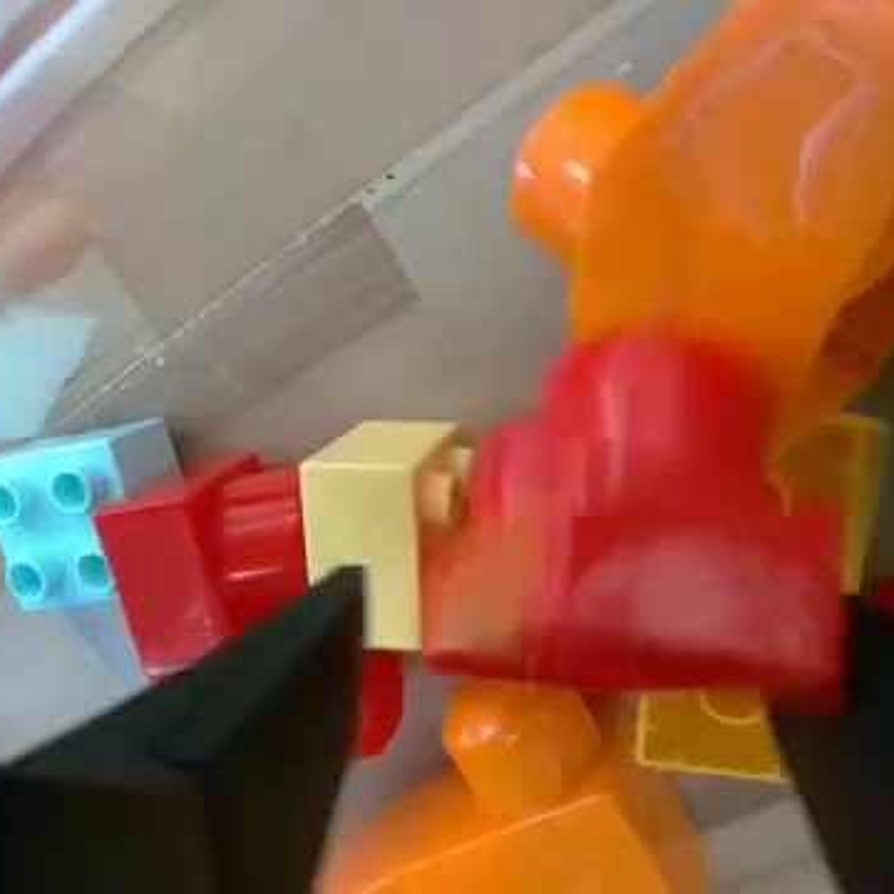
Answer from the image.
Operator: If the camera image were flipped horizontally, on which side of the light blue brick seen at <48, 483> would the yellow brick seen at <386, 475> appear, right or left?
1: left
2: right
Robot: 1
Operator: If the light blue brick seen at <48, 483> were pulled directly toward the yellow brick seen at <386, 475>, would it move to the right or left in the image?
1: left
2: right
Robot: 2
